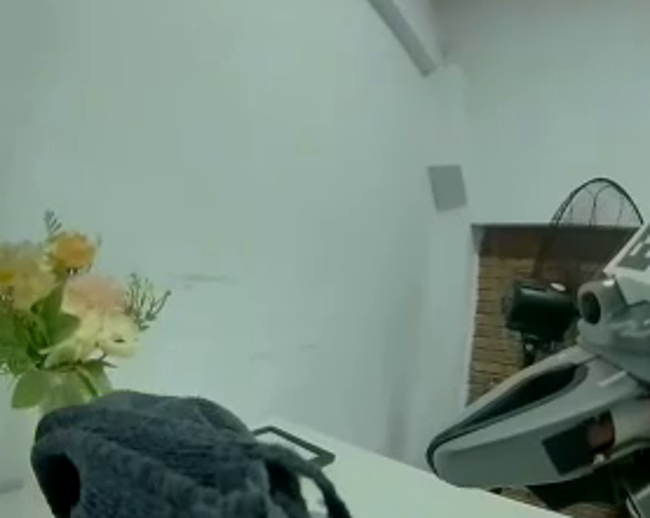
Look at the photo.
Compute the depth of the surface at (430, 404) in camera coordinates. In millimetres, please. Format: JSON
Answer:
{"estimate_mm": 1606}
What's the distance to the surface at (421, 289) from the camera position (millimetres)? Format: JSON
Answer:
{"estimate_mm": 1561}
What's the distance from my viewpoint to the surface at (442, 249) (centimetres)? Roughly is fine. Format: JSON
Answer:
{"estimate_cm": 177}
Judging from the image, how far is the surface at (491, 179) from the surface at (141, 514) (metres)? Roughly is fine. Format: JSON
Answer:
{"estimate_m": 1.94}
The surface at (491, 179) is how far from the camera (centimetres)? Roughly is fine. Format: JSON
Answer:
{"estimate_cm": 174}
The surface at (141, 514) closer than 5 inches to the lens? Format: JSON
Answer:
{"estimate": true}
